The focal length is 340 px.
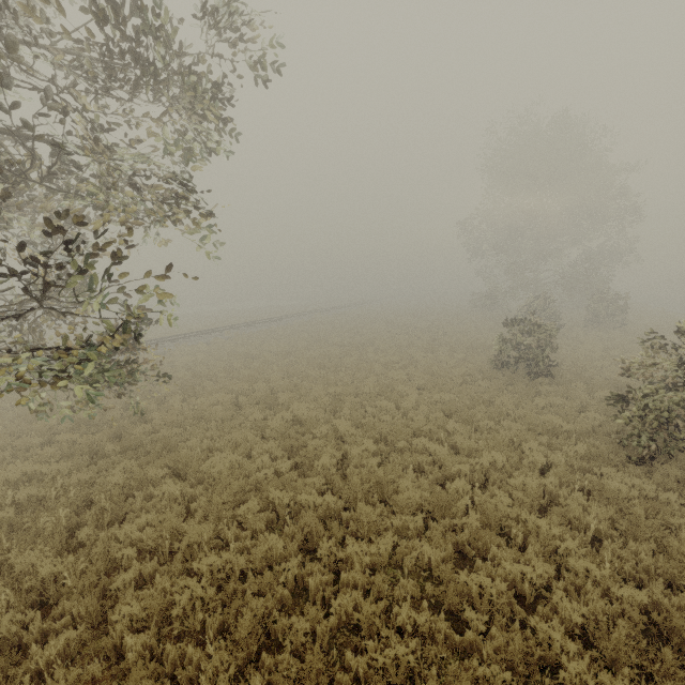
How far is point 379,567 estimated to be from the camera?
602cm

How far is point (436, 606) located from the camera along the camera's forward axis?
5.35 meters

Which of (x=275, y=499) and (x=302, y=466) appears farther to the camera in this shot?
(x=302, y=466)

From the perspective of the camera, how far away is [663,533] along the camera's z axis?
19.9ft

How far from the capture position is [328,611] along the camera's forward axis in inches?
210

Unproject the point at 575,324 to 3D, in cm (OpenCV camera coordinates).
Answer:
(1893, -144, 2784)

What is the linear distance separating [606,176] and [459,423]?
33951 mm

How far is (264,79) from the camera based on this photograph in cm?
679

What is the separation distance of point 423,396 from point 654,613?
30.9 ft

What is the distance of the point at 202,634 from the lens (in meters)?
5.08

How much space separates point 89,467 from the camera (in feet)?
30.4

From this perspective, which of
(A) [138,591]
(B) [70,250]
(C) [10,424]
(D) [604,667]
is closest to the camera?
(B) [70,250]

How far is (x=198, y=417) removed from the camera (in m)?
12.3

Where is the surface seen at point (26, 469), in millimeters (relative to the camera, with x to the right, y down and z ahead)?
(-8268, 3315, 8953)

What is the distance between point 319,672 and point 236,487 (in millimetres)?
4133

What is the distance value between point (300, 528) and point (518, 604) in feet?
12.8

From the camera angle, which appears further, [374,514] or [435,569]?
[374,514]

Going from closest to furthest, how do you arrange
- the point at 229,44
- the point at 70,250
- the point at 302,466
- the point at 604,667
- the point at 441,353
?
the point at 70,250 < the point at 604,667 < the point at 229,44 < the point at 302,466 < the point at 441,353

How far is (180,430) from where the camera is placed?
11.4m

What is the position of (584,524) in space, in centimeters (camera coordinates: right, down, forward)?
(484, 364, 683)

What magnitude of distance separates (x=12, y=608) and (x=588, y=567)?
8831 millimetres

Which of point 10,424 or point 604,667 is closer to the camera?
point 604,667

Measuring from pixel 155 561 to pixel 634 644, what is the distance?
719cm
